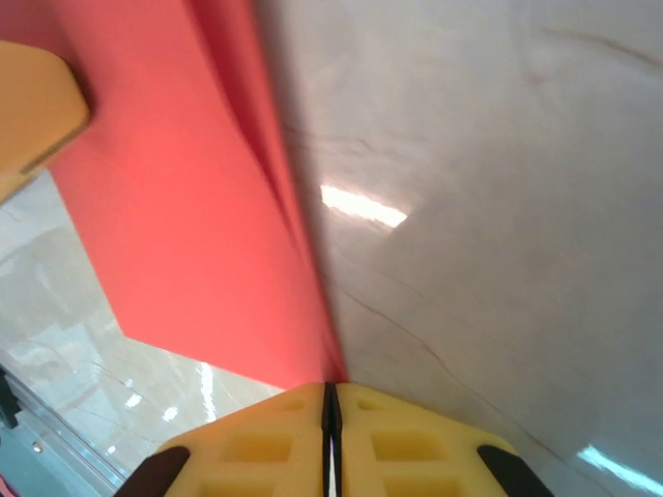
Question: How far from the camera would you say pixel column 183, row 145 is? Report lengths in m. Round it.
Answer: 0.08 m, roughly.

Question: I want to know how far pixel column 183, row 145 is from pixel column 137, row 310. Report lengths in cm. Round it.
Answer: About 7 cm.

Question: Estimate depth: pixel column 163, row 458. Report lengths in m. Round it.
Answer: Somewhere near 0.06 m.

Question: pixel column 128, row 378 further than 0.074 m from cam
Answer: Yes.

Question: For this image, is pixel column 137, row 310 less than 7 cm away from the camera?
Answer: No.

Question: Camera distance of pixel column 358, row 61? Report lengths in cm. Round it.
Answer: I'd estimate 6 cm.

